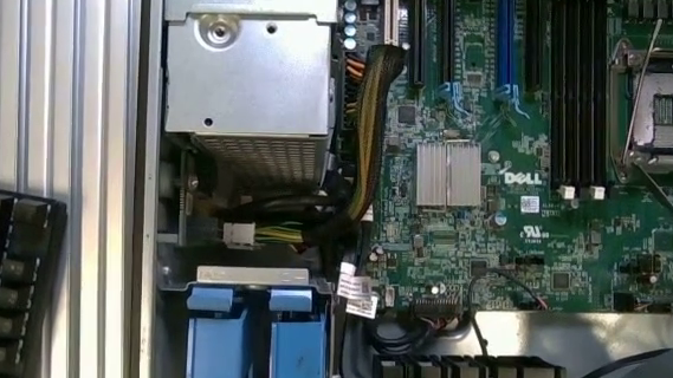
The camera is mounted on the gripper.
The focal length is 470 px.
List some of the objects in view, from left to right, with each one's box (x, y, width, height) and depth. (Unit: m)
1. black yellow cable bundle: [257, 45, 148, 201]; 0.243 m
2. silver heatsink: [416, 142, 65, 65]; 0.313 m

